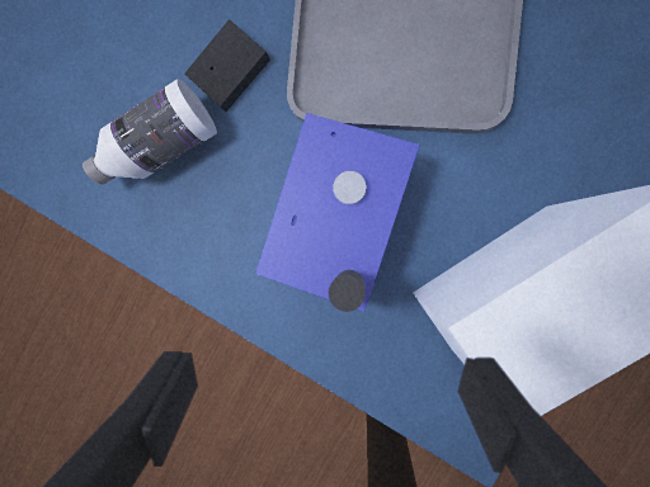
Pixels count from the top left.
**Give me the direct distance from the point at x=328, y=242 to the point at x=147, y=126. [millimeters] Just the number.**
219

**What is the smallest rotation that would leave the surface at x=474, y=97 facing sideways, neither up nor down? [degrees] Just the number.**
90

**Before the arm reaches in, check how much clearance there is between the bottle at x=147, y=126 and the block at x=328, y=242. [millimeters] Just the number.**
103

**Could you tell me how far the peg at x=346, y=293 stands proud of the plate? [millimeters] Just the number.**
54

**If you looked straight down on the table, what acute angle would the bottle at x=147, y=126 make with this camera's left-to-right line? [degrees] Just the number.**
29

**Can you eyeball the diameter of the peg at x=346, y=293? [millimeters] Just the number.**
29

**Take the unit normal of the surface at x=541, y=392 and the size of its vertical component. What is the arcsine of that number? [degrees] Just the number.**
90

